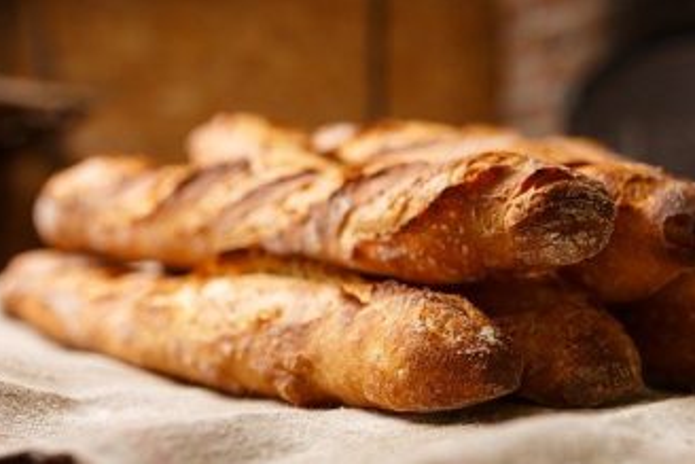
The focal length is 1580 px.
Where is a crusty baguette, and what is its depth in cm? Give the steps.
Pixel: (335, 212)
Opposite edges: (39, 208), (611, 221)
Span in the image = sqrt((611 - 39)^2 + (221 - 208)^2) = 572 px
Physical span ≈ 33.5 cm
Depth = focal length * physical span / span in the image = 1580 * 33.5 / 572 = 92.5 cm
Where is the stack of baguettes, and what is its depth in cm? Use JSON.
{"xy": [431, 274], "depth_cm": 88.0}
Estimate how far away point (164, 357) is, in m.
1.004
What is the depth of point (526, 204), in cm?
83.7
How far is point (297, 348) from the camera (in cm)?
91.1
